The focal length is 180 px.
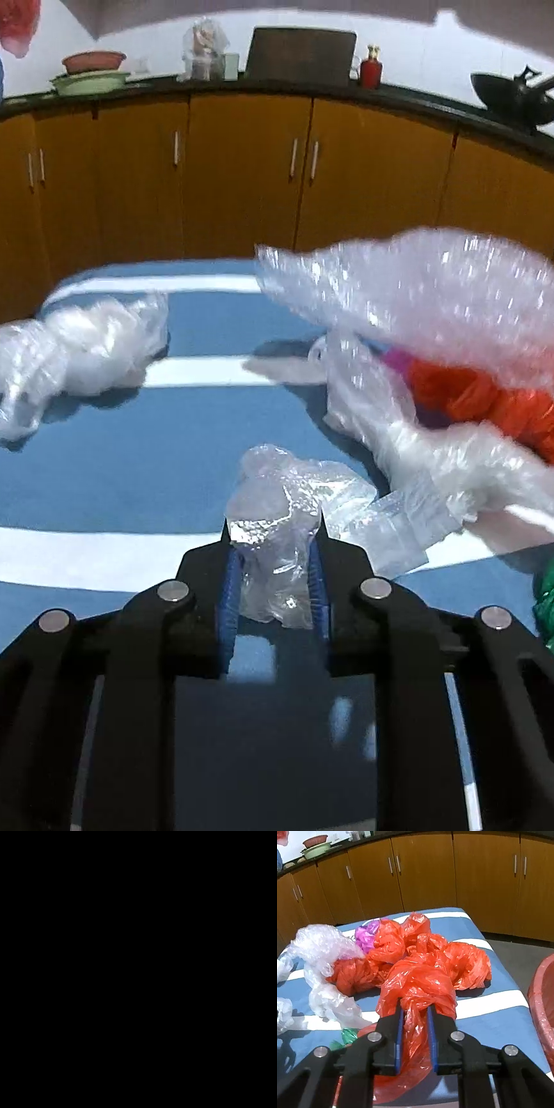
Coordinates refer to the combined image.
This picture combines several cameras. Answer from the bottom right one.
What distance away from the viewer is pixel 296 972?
338mm

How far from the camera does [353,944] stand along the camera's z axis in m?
0.212

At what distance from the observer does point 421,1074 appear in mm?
106

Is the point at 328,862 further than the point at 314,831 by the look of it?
No

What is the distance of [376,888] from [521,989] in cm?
112.7

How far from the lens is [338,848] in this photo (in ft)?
3.210

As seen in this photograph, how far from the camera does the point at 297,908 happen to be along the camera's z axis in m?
1.105

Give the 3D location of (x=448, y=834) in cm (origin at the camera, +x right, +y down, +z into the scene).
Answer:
(18.1, -73.3, 74.6)

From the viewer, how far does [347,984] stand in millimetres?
234

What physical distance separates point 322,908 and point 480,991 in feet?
5.029

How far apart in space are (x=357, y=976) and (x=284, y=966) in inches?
9.16

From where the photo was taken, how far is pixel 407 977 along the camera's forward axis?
0.390 feet

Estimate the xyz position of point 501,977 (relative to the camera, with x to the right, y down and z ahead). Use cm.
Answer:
(13.1, 1.4, 24.6)

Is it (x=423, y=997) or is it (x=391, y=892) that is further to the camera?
(x=391, y=892)

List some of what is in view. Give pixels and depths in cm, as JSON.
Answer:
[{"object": "red plastic bag", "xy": [419, 985], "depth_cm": 11.6}, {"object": "purple bag", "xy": [366, 935], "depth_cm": 29.3}]

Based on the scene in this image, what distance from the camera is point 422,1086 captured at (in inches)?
6.14

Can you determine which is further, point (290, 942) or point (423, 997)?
point (290, 942)

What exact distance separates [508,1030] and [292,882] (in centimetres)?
151.0
